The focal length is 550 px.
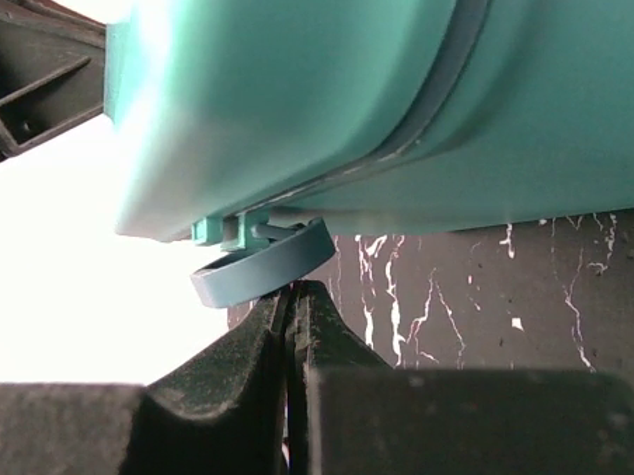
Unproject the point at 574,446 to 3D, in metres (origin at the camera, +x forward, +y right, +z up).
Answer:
(0.032, 0.015, -0.012)

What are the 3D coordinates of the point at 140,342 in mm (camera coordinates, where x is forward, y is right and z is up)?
(689, -219, -131)

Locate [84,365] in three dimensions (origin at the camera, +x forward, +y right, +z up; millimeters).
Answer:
(666, -279, -154)

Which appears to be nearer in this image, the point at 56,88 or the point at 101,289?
the point at 56,88

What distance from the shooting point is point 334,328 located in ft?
0.347

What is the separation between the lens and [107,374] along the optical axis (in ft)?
2.217

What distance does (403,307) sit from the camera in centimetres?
30.5

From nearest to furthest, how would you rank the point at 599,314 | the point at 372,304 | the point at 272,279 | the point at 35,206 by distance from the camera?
the point at 272,279, the point at 599,314, the point at 372,304, the point at 35,206

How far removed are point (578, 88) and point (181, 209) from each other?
0.093 metres

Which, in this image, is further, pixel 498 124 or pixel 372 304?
pixel 372 304

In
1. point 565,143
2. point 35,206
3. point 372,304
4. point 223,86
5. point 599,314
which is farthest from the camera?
point 35,206

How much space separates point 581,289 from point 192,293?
1.896 ft

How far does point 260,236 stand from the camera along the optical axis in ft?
0.439

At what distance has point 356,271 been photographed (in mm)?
358

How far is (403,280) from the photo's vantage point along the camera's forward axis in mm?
305

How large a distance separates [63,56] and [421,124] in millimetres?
230

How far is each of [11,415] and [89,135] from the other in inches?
27.31

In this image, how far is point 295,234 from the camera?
0.431 feet

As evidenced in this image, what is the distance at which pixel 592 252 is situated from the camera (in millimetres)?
188

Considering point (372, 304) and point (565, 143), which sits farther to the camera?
point (372, 304)

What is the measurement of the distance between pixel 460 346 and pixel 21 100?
0.234m

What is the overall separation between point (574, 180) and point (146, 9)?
0.289ft

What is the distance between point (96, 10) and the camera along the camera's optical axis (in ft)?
2.193
